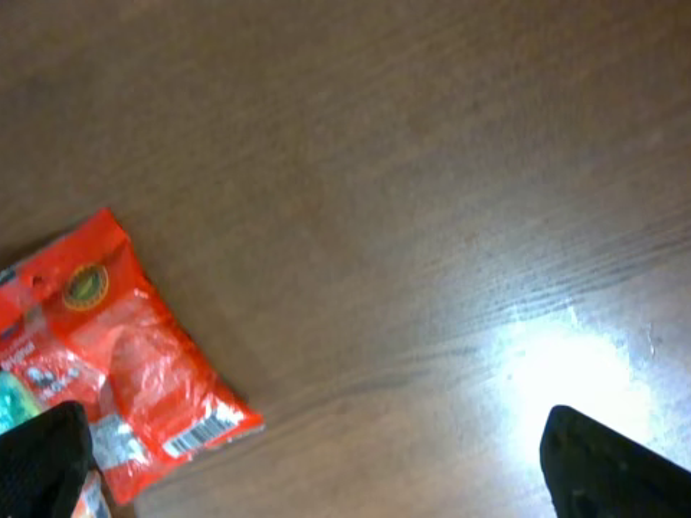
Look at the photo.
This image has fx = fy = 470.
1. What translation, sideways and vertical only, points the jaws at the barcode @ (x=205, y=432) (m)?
left by 0.068 m; down by 0.145 m
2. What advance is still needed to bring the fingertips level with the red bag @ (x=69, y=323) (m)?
0.153 m
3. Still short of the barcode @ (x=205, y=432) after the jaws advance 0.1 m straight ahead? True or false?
true
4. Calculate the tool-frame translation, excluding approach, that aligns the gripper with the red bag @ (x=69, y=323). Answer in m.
left by 0.141 m; down by 0.073 m
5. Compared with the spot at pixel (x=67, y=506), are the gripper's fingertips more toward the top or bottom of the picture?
top
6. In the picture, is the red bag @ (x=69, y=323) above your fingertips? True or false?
true
